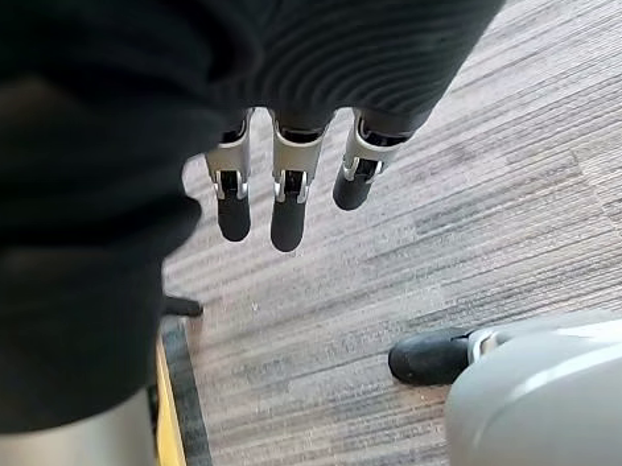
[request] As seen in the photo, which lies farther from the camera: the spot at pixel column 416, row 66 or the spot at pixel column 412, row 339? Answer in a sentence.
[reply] Of the spot at pixel column 416, row 66 and the spot at pixel column 412, row 339, the camera is farther from the spot at pixel column 412, row 339.
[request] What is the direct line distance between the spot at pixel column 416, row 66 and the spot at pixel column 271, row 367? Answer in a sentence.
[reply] The spot at pixel column 416, row 66 and the spot at pixel column 271, row 367 sit about 556 mm from each other.
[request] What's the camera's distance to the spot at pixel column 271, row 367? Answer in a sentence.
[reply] From the lens, the spot at pixel column 271, row 367 is about 577 mm away.
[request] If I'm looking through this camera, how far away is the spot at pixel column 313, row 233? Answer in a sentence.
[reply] The estimated depth of the spot at pixel column 313, row 233 from the camera is 606 mm.
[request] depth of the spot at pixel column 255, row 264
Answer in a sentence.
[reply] Measured from the camera, the spot at pixel column 255, row 264 is 619 mm away.
